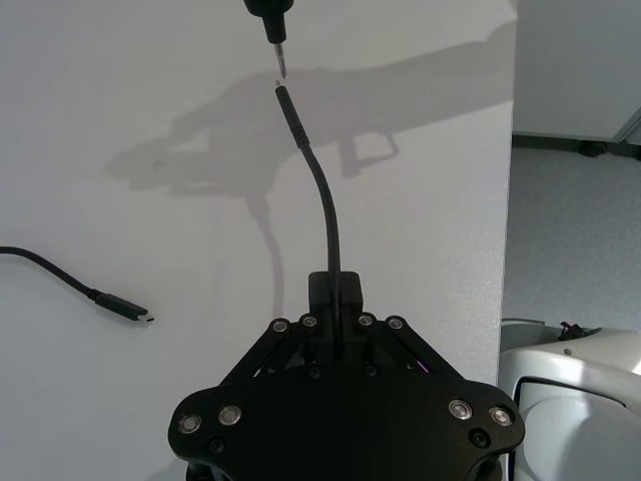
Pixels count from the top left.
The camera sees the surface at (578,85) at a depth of 46.6 in.
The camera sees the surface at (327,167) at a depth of 10.6 in.
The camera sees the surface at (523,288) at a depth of 46.6 in.
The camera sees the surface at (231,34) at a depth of 13.7 in.
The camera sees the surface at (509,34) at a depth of 12.5 in.
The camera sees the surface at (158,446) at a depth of 7.5 in.
